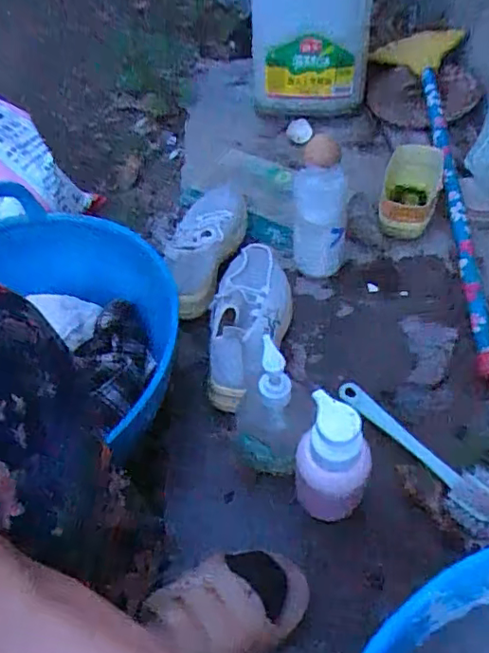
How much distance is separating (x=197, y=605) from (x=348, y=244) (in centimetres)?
49.8

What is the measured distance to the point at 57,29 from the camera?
1.380 metres

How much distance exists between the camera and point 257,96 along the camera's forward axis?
1.067 meters

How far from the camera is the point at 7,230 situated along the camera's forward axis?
75.2 cm

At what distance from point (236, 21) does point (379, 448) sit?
38.49 inches

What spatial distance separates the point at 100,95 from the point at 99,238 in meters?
0.685

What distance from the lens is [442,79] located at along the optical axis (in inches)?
36.64

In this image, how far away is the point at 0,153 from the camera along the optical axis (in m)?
0.854

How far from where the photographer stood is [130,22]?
4.529ft

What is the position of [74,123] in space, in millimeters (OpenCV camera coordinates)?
(-369, -439, 1219)

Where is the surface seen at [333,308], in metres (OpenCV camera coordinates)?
(0.118, -0.024, 0.748)

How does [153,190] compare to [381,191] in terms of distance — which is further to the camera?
[153,190]

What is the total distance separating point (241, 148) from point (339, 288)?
0.366 m

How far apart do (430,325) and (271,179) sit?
1.201 ft

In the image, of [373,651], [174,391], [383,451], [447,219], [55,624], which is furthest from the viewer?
[447,219]

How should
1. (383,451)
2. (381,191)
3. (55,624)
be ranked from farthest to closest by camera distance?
(381,191) → (383,451) → (55,624)

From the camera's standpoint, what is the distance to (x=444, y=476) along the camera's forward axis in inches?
22.10

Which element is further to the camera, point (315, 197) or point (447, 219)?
point (447, 219)

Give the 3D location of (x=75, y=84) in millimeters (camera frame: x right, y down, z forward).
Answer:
(-382, -546, 1270)

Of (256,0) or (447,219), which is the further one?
(256,0)

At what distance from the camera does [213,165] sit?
994 millimetres

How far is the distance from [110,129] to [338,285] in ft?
2.251

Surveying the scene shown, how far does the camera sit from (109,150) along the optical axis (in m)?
1.113
